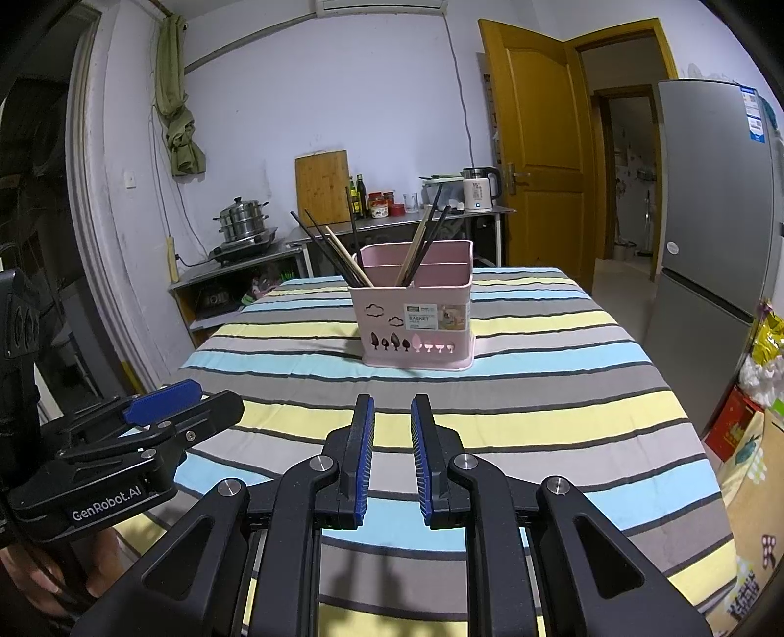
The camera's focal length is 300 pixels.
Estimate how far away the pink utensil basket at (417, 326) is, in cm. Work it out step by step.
Real size ≈ 13.8 cm
Edges: (354, 306), (470, 304)
Apparent size = sqrt((470 - 354)^2 + (306 - 304)^2) = 116 px
Depth = focal length * real size / apparent size = 300 * 13.8 / 116 = 35.7 cm
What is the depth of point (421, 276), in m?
0.37
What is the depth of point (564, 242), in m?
1.70
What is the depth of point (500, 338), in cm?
40.3
